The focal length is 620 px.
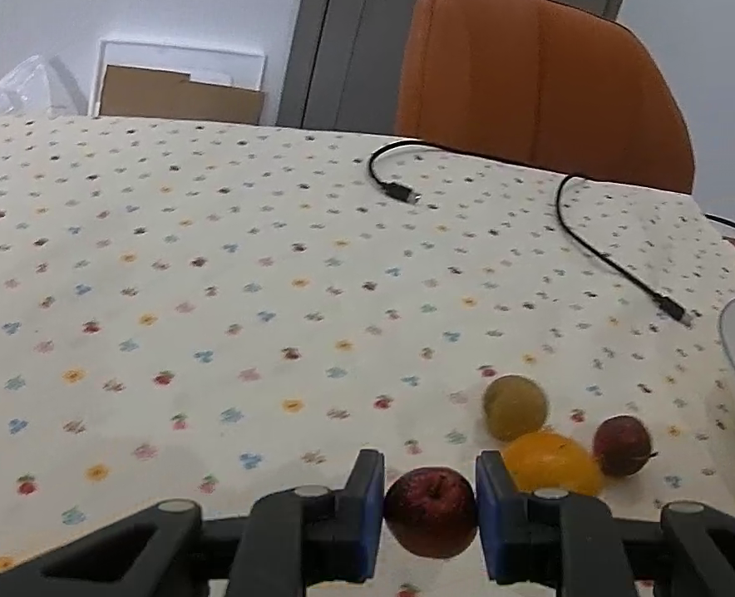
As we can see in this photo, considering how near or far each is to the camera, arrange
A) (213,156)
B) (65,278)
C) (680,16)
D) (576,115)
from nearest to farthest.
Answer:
(65,278)
(213,156)
(576,115)
(680,16)

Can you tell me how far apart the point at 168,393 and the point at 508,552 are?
0.532 ft

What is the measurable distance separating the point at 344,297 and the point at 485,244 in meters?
0.121

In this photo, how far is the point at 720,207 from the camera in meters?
1.146

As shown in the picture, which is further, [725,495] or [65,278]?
[65,278]

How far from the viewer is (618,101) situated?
70.4cm

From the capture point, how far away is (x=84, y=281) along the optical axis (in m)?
0.270

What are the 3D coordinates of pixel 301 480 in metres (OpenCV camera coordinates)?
(-0.023, 0.061, 0.203)

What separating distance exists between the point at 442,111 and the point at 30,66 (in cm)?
124.7

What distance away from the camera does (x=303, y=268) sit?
31.5 cm

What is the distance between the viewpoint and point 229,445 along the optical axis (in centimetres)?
21.0

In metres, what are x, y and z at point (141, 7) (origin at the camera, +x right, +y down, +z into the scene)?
(-0.603, -0.755, 1.413)

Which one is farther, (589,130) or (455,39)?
(589,130)

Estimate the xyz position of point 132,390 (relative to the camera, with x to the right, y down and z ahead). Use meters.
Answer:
(-0.090, 0.034, 0.221)

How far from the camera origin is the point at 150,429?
0.208 metres

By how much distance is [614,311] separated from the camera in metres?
0.339

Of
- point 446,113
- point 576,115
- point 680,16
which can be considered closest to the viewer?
point 446,113

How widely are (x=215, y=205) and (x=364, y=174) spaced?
12.8cm

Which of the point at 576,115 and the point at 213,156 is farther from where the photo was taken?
the point at 576,115

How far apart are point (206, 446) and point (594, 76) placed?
0.673 meters

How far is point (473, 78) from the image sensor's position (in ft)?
1.942

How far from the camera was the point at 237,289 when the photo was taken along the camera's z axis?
0.949 feet

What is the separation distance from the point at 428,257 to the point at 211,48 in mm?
1380
